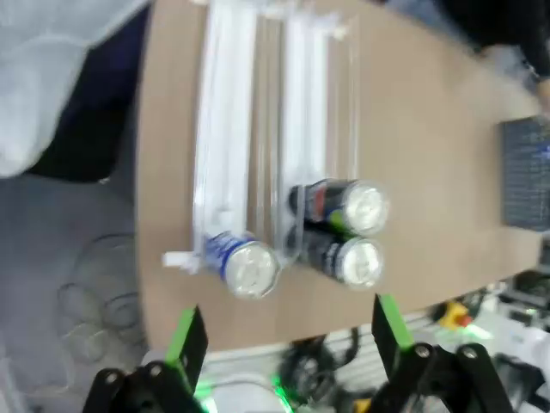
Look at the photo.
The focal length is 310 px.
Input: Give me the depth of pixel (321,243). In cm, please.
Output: It's 33.9 centimeters away.
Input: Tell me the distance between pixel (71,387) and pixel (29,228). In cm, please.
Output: Just about 76.8 centimeters.
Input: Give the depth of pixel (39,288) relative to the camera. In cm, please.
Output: About 103.2 centimeters.
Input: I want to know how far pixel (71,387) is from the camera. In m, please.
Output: 1.093 meters from the camera.
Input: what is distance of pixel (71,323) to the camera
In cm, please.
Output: 109.7 centimeters.
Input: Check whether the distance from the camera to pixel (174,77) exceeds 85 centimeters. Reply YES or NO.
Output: NO
